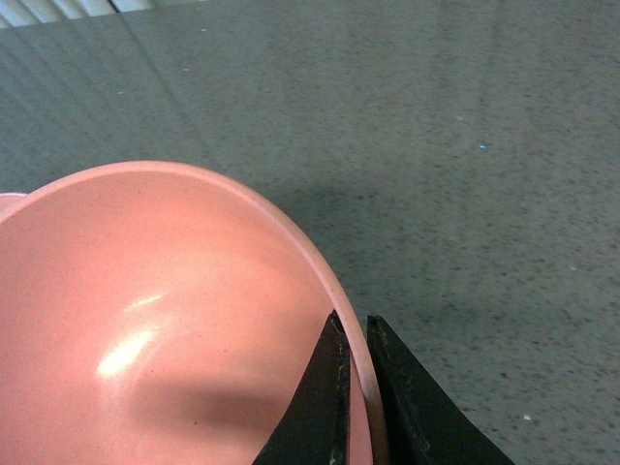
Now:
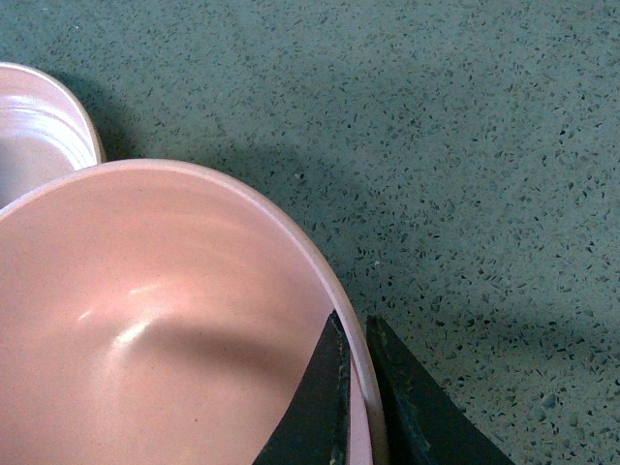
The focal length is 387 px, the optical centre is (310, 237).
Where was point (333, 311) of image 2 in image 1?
on the gripper
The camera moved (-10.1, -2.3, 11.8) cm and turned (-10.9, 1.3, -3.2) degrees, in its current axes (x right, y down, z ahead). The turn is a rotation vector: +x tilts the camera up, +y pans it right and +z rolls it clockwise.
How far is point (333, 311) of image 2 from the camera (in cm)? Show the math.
In image 1: it moves with the camera, so can't triangulate
Estimated depth ≈ 8.6 cm
